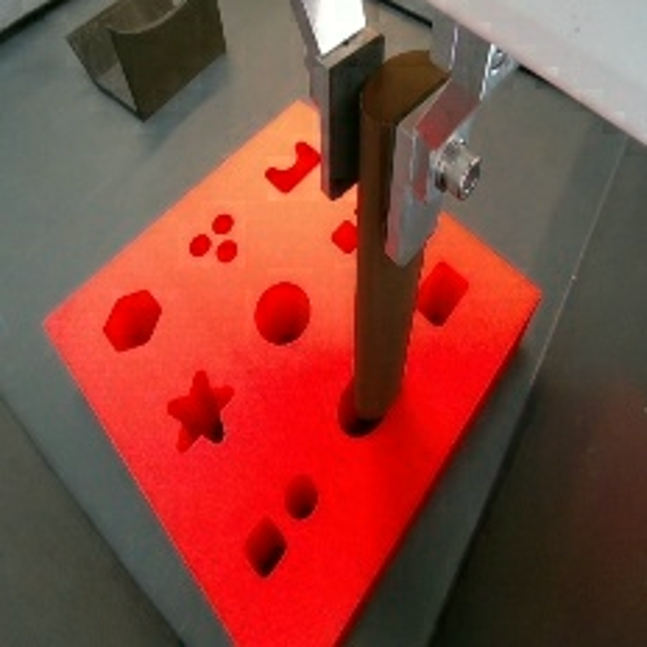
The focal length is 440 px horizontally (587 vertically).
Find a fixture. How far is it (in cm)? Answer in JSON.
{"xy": [157, 46], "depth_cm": 42.3}
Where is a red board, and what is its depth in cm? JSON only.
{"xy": [422, 408], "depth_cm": 24.8}
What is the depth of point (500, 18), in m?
0.071
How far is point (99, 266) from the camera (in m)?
0.359
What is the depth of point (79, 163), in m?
0.416
